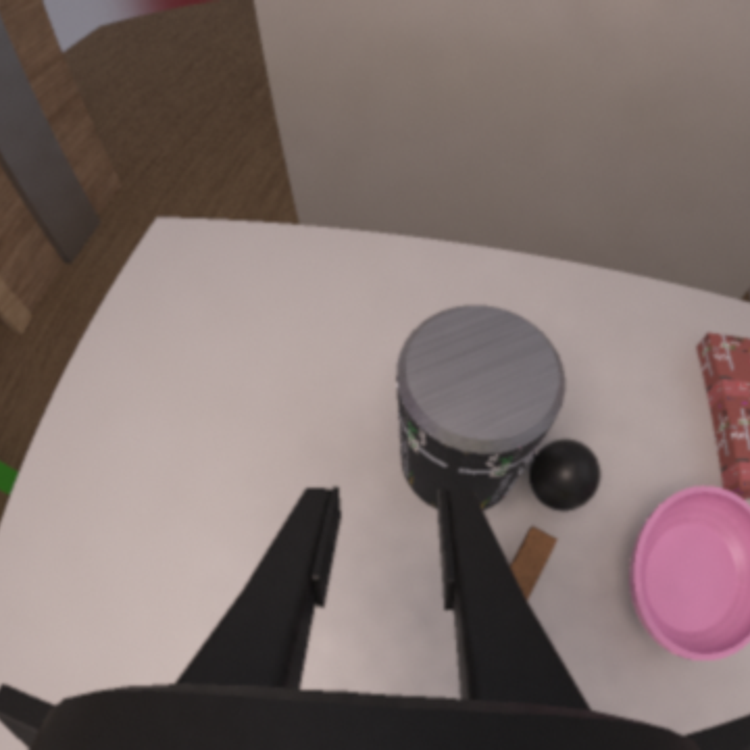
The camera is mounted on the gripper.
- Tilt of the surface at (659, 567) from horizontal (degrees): 1 deg
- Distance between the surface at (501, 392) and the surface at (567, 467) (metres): 0.08 m
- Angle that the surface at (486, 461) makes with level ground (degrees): 89 deg
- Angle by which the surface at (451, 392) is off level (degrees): 0 deg
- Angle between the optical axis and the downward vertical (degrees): 31 deg
